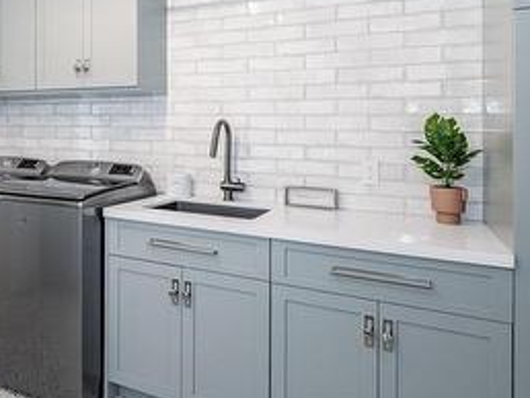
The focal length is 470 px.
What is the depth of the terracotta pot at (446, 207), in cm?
194.0
